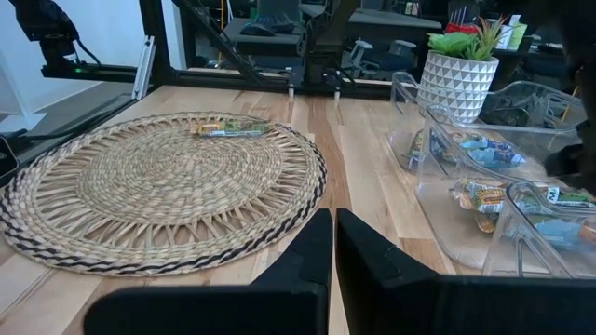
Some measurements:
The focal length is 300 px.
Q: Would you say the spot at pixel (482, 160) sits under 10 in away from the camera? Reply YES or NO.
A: NO.
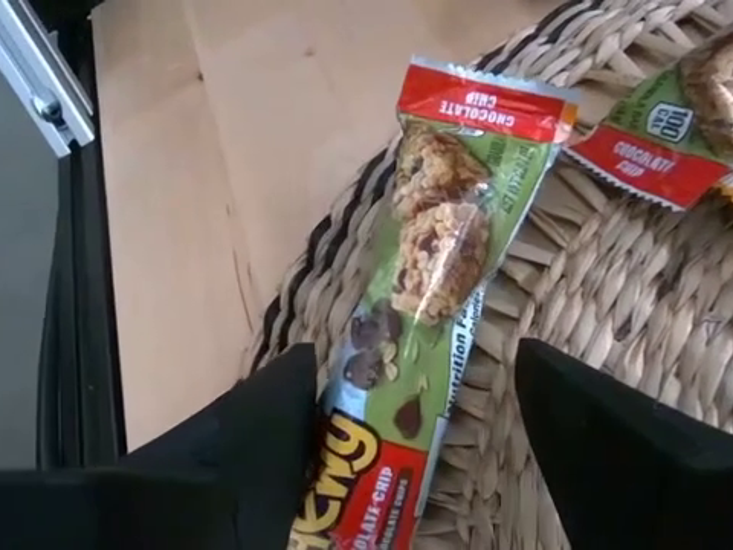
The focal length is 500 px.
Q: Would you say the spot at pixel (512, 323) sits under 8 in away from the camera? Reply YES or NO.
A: YES.
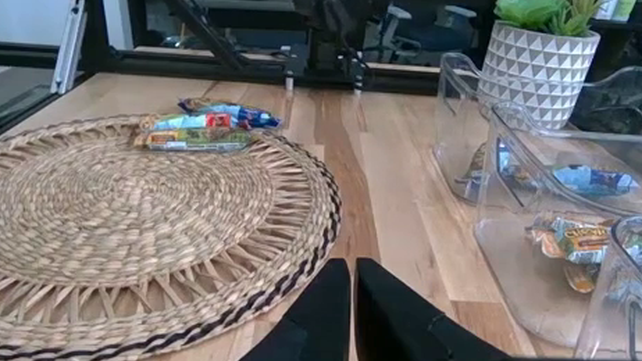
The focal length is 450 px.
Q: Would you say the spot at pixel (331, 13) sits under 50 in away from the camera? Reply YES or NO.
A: YES.
